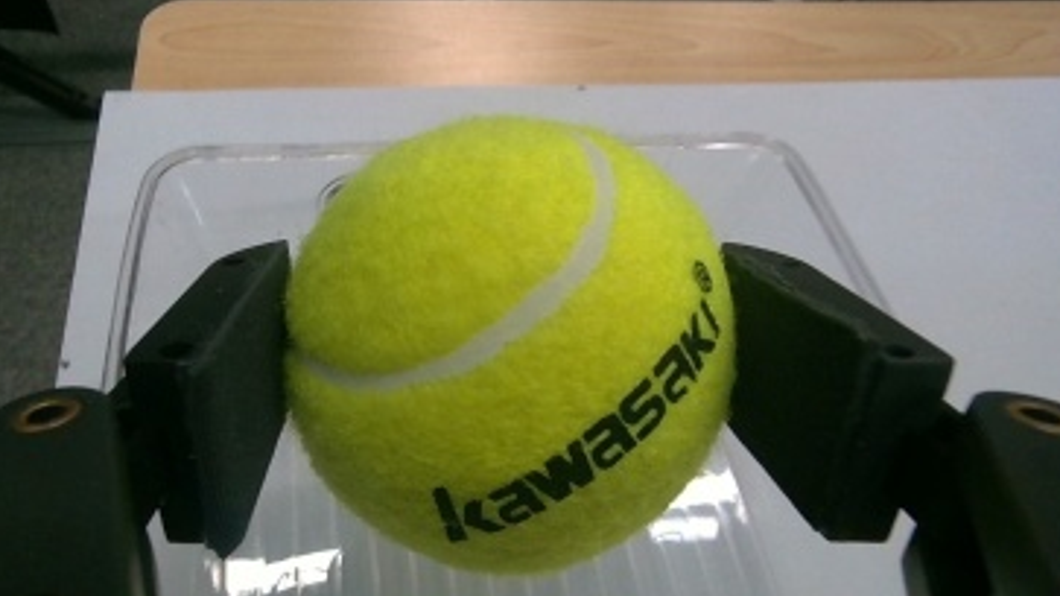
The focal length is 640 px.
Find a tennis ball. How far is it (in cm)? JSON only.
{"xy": [509, 372], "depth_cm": 8.0}
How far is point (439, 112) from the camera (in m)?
0.271
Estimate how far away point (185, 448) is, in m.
0.078
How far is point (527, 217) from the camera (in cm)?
8.2
